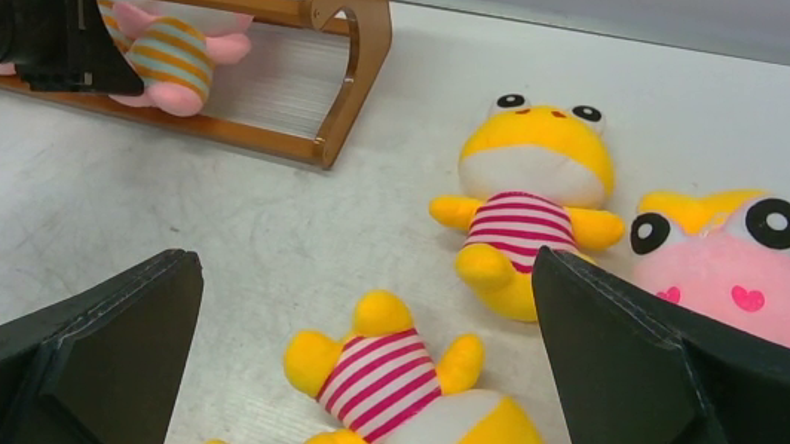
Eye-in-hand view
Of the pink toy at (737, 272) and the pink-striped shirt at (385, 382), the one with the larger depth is the pink-striped shirt.
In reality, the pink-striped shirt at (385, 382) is 7 cm wide.
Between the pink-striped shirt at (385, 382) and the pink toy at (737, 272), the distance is 21 cm.
